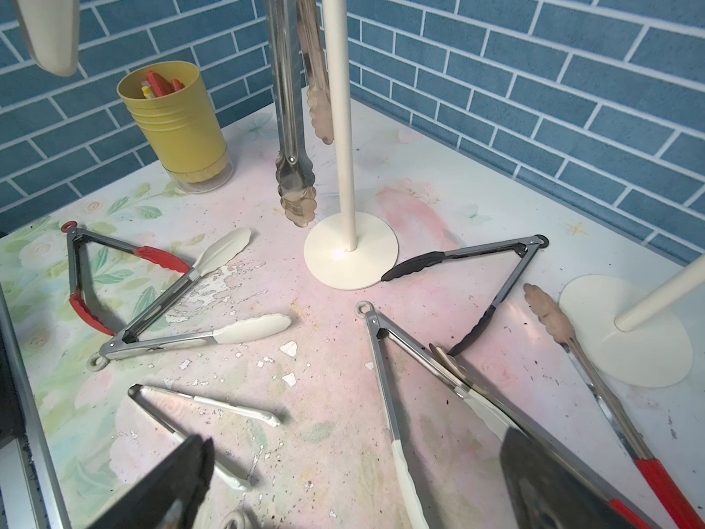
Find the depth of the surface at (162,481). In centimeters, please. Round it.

Approx. 7 centimeters.

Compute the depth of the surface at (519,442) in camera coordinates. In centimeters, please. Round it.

Approx. 8 centimeters.

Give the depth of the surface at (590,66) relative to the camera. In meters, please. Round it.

Approx. 0.41 meters.

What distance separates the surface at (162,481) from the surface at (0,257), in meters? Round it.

Approx. 0.65 meters.

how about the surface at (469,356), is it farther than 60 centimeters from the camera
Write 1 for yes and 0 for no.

0

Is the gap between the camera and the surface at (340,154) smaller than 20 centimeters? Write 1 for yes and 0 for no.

0

